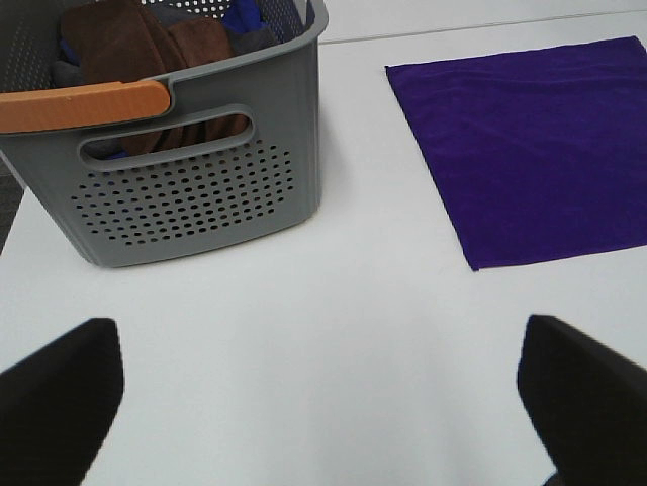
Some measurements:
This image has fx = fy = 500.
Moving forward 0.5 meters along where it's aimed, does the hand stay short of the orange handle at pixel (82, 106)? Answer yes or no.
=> no
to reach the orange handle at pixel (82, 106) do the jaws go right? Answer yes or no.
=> no
